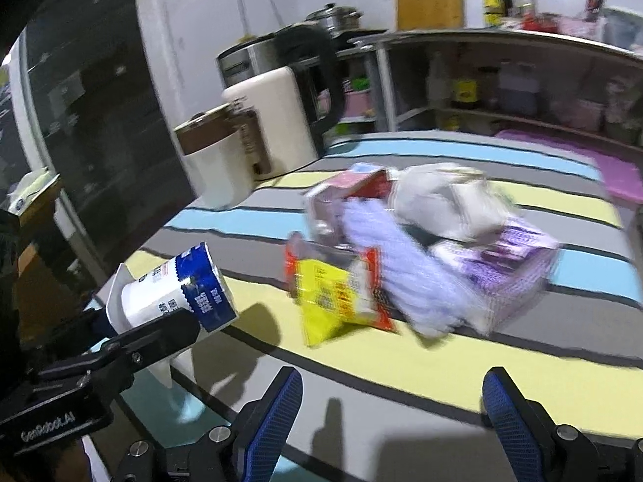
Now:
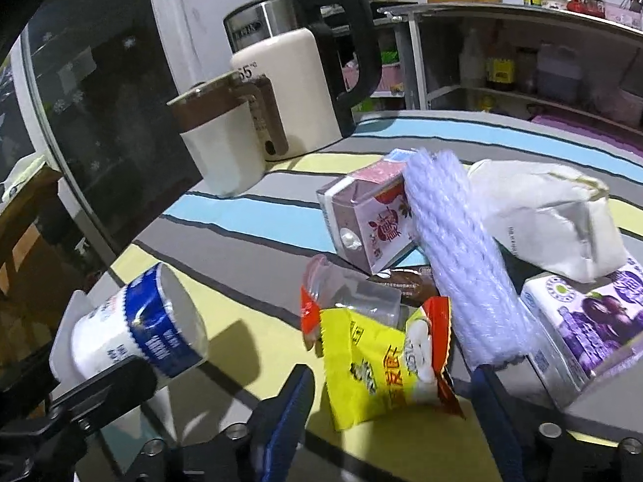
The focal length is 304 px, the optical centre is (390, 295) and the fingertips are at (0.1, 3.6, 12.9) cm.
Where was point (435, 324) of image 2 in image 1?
[369, 264]
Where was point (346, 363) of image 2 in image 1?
[313, 296]
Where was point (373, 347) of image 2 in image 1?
[329, 278]
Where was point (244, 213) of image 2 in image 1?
[238, 220]
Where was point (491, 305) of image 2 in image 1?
[411, 268]
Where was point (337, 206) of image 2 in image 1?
[315, 204]
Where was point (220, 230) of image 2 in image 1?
[219, 233]
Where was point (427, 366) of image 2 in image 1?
[366, 289]
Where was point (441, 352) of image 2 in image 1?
[374, 281]
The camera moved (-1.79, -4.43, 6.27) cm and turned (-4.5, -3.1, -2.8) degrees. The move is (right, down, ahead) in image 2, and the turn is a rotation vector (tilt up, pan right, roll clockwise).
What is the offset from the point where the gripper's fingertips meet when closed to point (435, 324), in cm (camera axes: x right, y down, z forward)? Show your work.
Same point in image 1: (369, 264)
Lens distortion: small
Without the rotation = (369, 264) rotated by (4.5, 3.1, 2.8) degrees = (387, 239)
Parallax in y = 239 - 324 = -85 px
Pixels from centre = 239 - 295 = -56 px
Depth = (focal length * move down - pixels from centre * move ahead) / parallax = (304 * (-4.43) - (-56) * 6.27) / (-85) = (-1346.72 - (-351.12)) / (-85) = -995.6 / (-85) = 11.7 cm
Right of the camera = (x - centre x) * depth / focal length = (435 - 390) * 11.7 / 304 = 1.7 cm
Down from the camera = (y - centre y) * depth / focal length = (324 - 295) * 11.7 / 304 = 1.1 cm
Offset = (right, down, depth) - fingertips = (1.7, 1.1, 11.7) - (0.1, 3.6, 12.9) = (1.6, -2.5, -1.2) cm
Would closing now pinch that exact spot? no
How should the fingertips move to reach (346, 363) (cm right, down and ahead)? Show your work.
Same point in image 1: (313, 296)
Lens distortion: small
Without the rotation = (313, 296) rotated by (4.5, 3.1, 2.8) degrees = (331, 269)
Parallax in y = 269 - 363 = -94 px
Pixels from centre = 269 - 295 = -26 px
Depth = (focal length * move down - pixels from centre * move ahead) / parallax = (304 * (-4.43) - (-26) * 6.27) / (-94) = (-1346.72 - (-163.02)) / (-94) = -1183.7 / (-94) = 12.6 cm
Right of the camera = (x - centre x) * depth / focal length = (346 - 390) * 12.6 / 304 = -1.8 cm
Down from the camera = (y - centre y) * depth / focal length = (363 - 295) * 12.6 / 304 = 2.8 cm
Offset = (right, down, depth) - fingertips = (-1.8, 2.8, 12.6) - (0.1, 3.6, 12.9) = (-1.9, -0.8, -0.3) cm
Would closing now pinch that exact spot? yes
